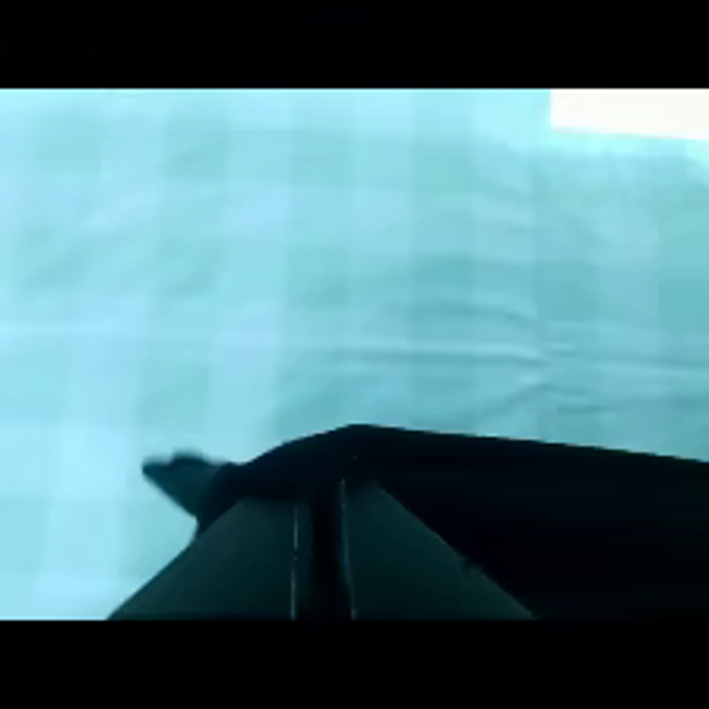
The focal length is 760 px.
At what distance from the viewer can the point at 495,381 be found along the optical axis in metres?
0.46

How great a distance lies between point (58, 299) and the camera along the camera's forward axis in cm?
45.6

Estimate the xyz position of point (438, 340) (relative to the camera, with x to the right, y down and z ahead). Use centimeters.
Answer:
(6.5, -1.6, 46.0)

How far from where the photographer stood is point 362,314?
1.516 ft

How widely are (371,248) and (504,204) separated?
3.64 inches

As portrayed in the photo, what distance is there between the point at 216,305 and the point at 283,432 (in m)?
0.09

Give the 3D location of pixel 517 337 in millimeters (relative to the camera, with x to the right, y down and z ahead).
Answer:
(114, -18, 463)

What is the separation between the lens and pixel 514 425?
1.472 feet

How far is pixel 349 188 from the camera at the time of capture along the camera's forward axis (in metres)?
0.49

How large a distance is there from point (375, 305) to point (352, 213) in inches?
2.48

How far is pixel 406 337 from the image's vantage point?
0.46 metres

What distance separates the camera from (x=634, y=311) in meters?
0.47

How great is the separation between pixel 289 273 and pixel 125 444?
14.1 cm

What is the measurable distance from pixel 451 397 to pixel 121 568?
211 mm

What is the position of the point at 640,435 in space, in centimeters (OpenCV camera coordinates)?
(18.4, 4.1, 45.2)

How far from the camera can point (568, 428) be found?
450 millimetres

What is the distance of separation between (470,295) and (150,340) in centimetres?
19.6

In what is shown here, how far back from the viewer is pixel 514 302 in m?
0.47
